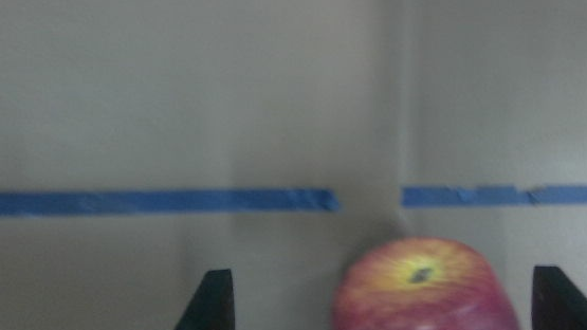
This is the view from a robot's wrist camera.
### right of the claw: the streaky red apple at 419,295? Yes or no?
yes

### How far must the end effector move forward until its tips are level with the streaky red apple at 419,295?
approx. 1.4 cm

